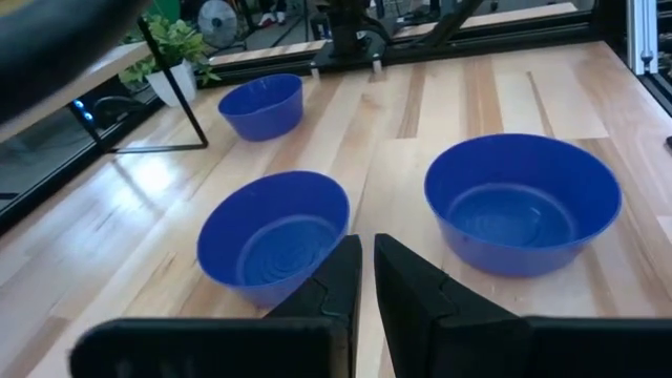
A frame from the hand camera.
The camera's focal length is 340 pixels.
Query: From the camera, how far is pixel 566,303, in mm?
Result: 215
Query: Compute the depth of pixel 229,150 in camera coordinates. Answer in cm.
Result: 47.5
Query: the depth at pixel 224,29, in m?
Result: 3.700
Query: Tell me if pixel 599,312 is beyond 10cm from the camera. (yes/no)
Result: yes
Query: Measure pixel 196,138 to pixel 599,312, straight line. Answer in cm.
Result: 52.1
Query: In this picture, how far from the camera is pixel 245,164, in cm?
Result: 43.7
